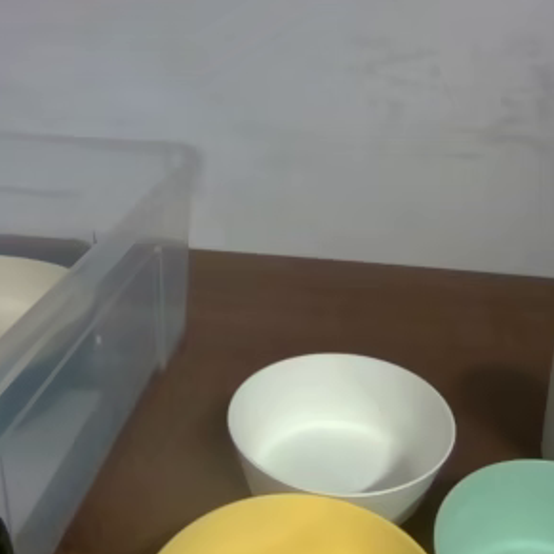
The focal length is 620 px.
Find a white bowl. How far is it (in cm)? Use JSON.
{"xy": [341, 421], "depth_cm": 38.1}
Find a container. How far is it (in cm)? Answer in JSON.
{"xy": [61, 200], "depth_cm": 46.1}
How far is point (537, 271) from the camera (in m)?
0.608
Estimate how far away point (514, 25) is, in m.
0.507
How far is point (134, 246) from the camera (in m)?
0.309
